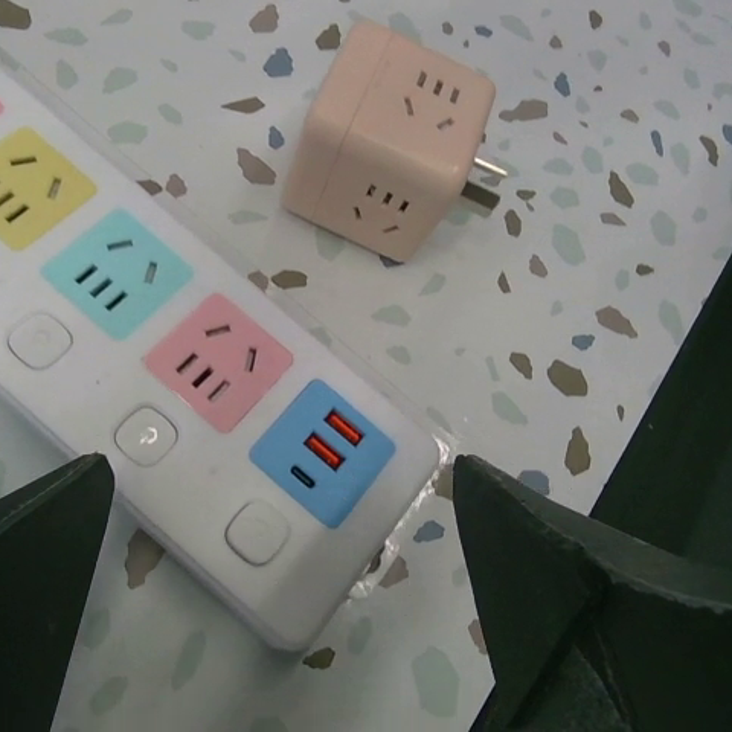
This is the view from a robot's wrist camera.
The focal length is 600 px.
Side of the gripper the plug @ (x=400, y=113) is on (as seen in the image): right
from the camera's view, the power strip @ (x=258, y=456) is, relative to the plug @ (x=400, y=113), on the left.
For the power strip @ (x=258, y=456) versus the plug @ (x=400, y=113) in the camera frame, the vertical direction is down.
